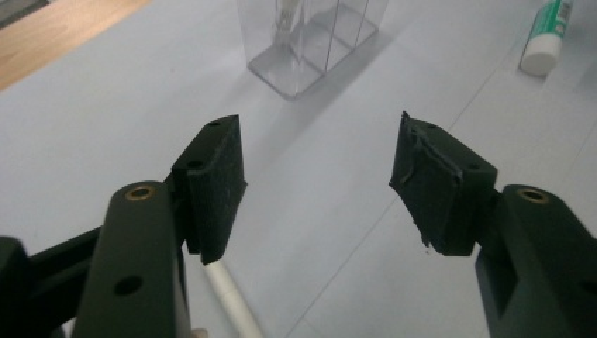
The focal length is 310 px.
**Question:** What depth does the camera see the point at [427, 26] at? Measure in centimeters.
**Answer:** 30.4

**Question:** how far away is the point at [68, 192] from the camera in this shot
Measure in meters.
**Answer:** 0.220

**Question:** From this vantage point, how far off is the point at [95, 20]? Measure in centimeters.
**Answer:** 31.6

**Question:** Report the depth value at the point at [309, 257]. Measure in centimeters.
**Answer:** 20.8

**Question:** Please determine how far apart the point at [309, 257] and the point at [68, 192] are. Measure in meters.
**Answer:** 0.180

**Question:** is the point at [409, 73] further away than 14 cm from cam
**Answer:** Yes.

